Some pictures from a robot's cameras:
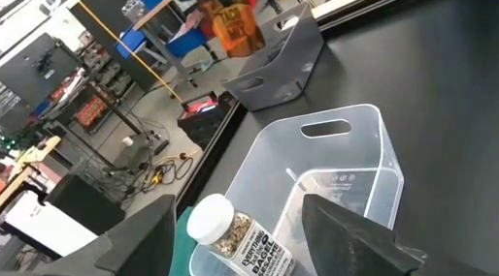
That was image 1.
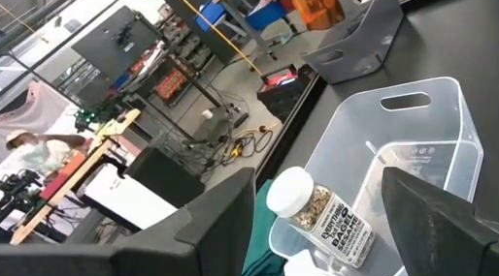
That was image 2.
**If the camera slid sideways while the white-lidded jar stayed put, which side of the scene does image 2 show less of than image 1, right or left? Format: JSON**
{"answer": "right"}

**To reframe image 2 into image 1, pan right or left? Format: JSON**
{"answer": "right"}

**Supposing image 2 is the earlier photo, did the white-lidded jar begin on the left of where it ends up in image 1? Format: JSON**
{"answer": "no"}

